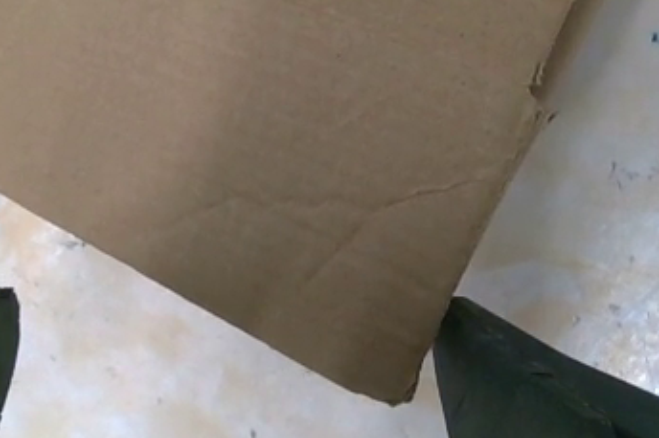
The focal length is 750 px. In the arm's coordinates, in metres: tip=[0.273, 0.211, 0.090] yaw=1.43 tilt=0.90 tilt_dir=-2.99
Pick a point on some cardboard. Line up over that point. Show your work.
Cardboard: pixel (225, 6)
Spot straight below the gripper: (216, 320)
Error right in the image ≈ 0.005 m
Error up in the image ≈ 0.059 m
Image right, in the arm's axes = (cos(yaw), sin(yaw)) = (cos(1.43), sin(1.43)) = (0.140, 0.990)
Image up, in the arm's axes = (-sin(yaw), cos(yaw)) = (-0.990, 0.140)
Move = error right × image right + error up × image up = 0.005 × (0.140, 0.990) + 0.059 × (-0.990, 0.140) = (-0.058, 0.013) m
New position = tip + move = (0.273, 0.211) + (-0.058, 0.013) = (0.215, 0.224) m
Length of the move = √((-0.058)² + 0.013²) = 0.059 m
Lined up before the move (within 0.02 m)? 0.059 ≥ 0.02, so no
